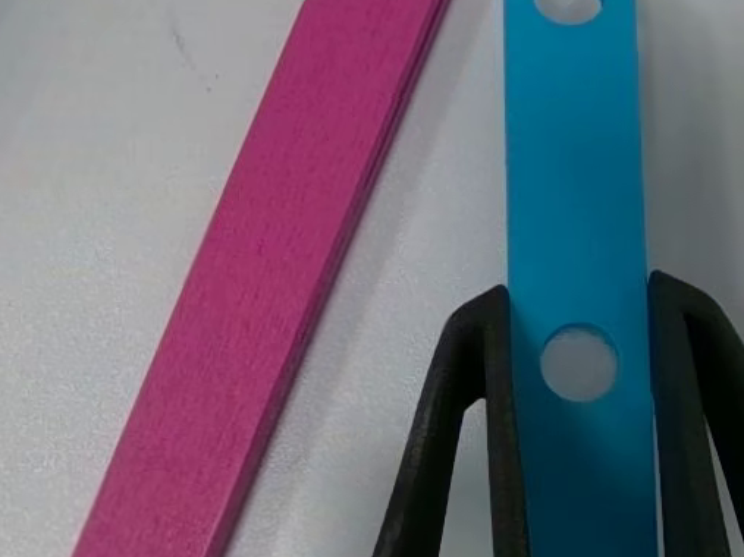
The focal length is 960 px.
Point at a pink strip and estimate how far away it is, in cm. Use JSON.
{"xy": [250, 299], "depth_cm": 13.5}
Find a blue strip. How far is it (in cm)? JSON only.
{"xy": [573, 156], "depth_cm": 12.9}
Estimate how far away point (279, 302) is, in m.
0.134
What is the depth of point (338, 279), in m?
0.140
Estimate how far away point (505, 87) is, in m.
0.131
